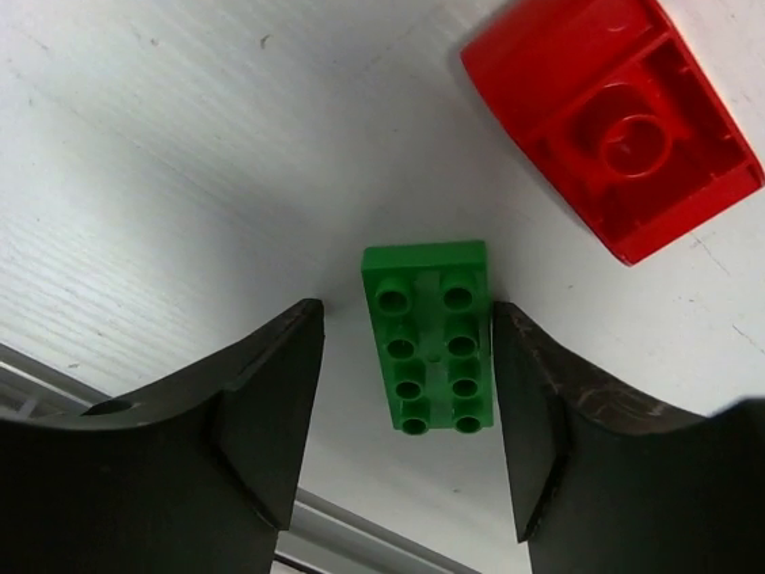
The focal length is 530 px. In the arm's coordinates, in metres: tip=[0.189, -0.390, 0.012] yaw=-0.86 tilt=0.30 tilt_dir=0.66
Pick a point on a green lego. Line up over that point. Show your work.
Green lego: at (427, 338)
Spot straight below the gripper: (404, 313)
Error right in the image: about 0.007 m
Error up in the image: about -0.004 m
Image right, in the arm's axes = (cos(yaw), sin(yaw)) = (cos(-0.86), sin(-0.86)) = (0.652, -0.758)
Image up, in the arm's axes = (-sin(yaw), cos(yaw)) = (0.758, 0.652)
Move = error right * image right + error up * image up = 0.007 * (0.652, -0.758) + (-0.004) * (0.758, 0.652) = (0.002, -0.008) m
Goal = tip + move = (0.189, -0.390) + (0.002, -0.008) = (0.191, -0.398) m
Distance to move = sqrt(0.002^2 + (-0.008)^2) = 0.008 m
Lined up before moving (within 0.02 m)? 0.008 < 0.02, so yes
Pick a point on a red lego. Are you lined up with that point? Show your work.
Red lego: at (611, 167)
Spot straight below the gripper: (404, 313)
Error right in the image: about 0.042 m
Error up in the image: about 0.053 m
Image right, in the arm's axes = (cos(yaw), sin(yaw)) = (cos(-0.86), sin(-0.86)) = (0.652, -0.758)
Image up, in the arm's axes = (-sin(yaw), cos(yaw)) = (0.758, 0.652)
Move = error right * image right + error up * image up = 0.042 * (0.652, -0.758) + 0.053 * (0.758, 0.652) = (0.068, 0.003) m
Goal = tip + move = (0.189, -0.390) + (0.068, 0.003) = (0.257, -0.387) m
Distance to move = sqrt(0.068^2 + 0.003^2) = 0.068 m
Lined up (within 0.02 m)? 0.068 >= 0.02, so no
